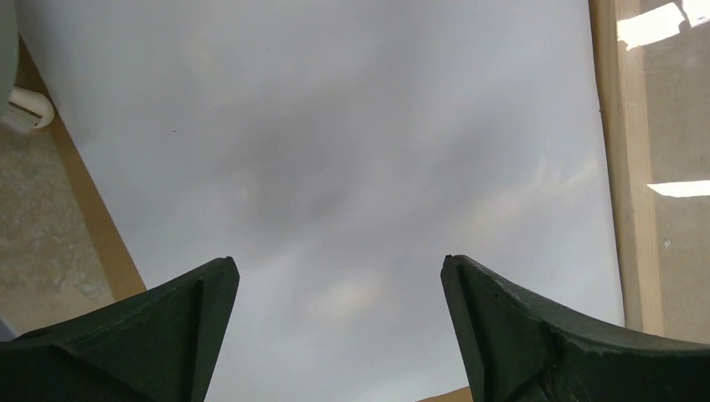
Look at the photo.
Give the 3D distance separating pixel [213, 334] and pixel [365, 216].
Approx. 11.7cm
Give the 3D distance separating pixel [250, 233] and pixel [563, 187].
Approx. 19.8cm
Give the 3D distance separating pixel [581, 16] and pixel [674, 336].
Approx. 23.8cm
